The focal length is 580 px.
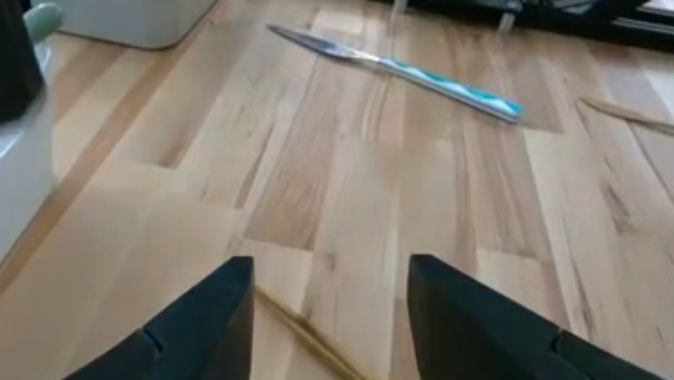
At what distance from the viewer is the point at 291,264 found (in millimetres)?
299

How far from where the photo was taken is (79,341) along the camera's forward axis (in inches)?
9.53

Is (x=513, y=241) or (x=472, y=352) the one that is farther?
(x=513, y=241)

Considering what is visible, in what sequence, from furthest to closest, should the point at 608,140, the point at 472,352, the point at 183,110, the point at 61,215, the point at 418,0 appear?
1. the point at 418,0
2. the point at 608,140
3. the point at 183,110
4. the point at 61,215
5. the point at 472,352

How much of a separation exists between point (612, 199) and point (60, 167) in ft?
1.135

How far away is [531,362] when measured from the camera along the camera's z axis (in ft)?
0.224

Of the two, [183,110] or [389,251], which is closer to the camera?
[389,251]

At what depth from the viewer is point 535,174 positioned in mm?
399

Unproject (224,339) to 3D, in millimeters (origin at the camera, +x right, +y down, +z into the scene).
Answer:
(-14, 19, 73)

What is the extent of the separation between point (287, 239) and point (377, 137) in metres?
0.124

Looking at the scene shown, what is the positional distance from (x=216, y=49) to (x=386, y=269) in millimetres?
259

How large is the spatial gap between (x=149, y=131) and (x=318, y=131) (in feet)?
0.370

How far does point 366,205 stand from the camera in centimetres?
34.7

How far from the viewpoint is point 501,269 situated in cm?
32.1

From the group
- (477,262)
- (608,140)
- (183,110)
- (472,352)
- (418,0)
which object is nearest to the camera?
(472,352)

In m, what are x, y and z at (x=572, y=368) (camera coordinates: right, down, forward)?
(0.026, 0.020, 0.067)

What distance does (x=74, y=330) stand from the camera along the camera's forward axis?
245 mm

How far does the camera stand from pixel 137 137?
0.362 m

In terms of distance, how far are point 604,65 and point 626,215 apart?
0.772ft

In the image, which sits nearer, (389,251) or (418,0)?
(389,251)

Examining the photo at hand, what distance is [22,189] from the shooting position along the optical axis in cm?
27.1

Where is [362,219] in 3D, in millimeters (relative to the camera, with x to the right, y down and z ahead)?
(14, 17, 336)

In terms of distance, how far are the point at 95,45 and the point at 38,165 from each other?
0.639 ft
